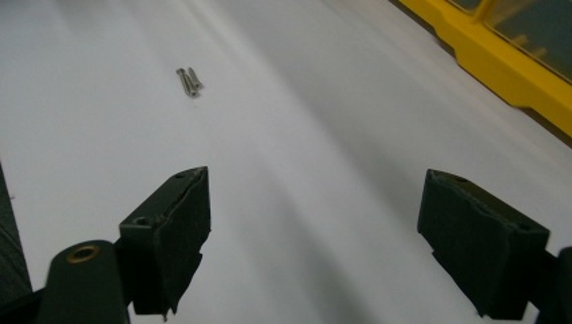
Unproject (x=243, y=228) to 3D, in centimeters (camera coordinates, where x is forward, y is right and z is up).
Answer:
(17.6, -2.5, -4.0)

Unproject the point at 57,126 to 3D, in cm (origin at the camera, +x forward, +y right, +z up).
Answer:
(22.4, -17.5, 2.7)

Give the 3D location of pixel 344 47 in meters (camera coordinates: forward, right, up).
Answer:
(0.233, 0.047, 0.091)

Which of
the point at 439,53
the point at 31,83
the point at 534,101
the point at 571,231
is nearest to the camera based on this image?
the point at 571,231

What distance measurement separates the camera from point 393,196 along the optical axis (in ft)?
0.579

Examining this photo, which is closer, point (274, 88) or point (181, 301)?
point (181, 301)

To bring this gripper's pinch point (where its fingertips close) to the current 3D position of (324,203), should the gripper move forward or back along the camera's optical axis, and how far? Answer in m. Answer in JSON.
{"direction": "forward", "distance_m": 0.066}

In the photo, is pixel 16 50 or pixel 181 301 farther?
pixel 16 50

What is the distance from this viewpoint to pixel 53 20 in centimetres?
28.3

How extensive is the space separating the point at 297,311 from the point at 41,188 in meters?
0.190

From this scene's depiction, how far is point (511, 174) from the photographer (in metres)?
0.176

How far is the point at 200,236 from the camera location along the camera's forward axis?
0.087 meters

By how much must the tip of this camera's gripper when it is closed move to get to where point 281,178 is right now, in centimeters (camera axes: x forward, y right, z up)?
(7.6, -1.2, -0.4)

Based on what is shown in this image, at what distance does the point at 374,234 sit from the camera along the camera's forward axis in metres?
0.168

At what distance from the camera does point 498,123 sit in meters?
0.192

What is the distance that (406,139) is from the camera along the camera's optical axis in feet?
0.632

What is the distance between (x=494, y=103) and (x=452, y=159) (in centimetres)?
5.7

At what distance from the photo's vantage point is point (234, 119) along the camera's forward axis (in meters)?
0.212

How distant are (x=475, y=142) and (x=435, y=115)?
0.030 m

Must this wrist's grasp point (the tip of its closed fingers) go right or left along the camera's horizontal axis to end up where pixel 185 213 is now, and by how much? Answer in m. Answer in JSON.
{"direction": "left", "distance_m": 0.035}

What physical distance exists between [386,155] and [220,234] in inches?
4.52

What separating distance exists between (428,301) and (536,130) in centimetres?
13.3

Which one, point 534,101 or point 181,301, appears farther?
point 534,101

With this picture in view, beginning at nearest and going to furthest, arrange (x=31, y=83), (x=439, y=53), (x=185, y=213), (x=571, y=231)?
(x=185, y=213)
(x=571, y=231)
(x=439, y=53)
(x=31, y=83)

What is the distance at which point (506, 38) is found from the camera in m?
0.194

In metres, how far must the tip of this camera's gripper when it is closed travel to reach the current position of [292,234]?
0.070

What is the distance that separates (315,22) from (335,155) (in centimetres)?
12.9
